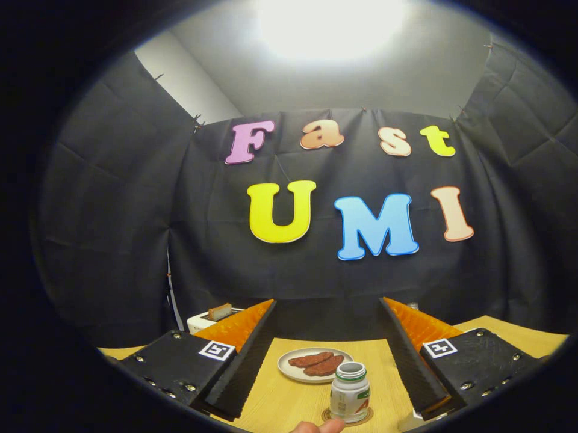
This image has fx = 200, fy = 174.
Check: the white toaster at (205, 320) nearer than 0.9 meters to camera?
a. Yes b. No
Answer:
a. Yes
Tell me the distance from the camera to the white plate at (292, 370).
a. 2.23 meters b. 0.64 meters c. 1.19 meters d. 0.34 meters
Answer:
d. 0.34 meters
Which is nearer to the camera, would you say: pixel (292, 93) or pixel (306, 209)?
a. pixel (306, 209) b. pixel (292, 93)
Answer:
a. pixel (306, 209)
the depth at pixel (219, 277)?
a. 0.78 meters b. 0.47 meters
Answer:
a. 0.78 meters
